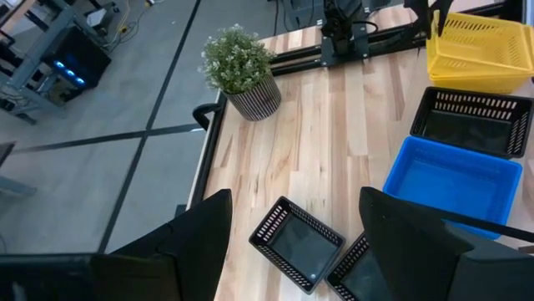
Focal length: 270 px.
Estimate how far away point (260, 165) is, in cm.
67.7
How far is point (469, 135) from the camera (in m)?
0.48
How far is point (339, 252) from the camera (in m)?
0.48
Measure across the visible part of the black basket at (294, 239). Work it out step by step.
True size ≈ 11.5 cm
Edge pixels: (278, 268), (316, 218)
Apparent size = √((316 - 278)² + (268 - 218)²) = 63 px
